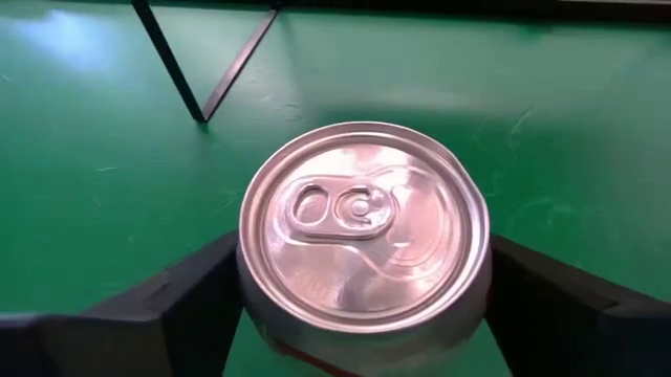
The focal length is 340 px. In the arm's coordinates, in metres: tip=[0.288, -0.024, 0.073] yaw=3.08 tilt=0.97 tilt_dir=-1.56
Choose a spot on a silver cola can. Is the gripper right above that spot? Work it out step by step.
Silver cola can: at (364, 256)
Spot straight below the gripper: (367, 246)
Error right in the picture ≈ -0.001 m
Error up in the picture ≈ -0.016 m
Picture right, in the arm's axes = (cos(yaw), sin(yaw)) = (cos(3.08), sin(3.08)) = (-0.998, 0.062)
Picture up, in the arm's axes = (-sin(yaw), cos(yaw)) = (-0.062, -0.998)
Move = error right × picture right + error up × picture up = -0.001 × (-0.998, 0.062) + (-0.016) × (-0.062, -0.998) = (0.002, 0.016) m
Target = tip + move = (0.288, -0.024) + (0.002, 0.016) = (0.290, -0.008) m
Length of the move = √(0.002² + 0.016²) = 0.016 m
Lined up (within 0.02 m)? 0.016 < 0.02, so yes
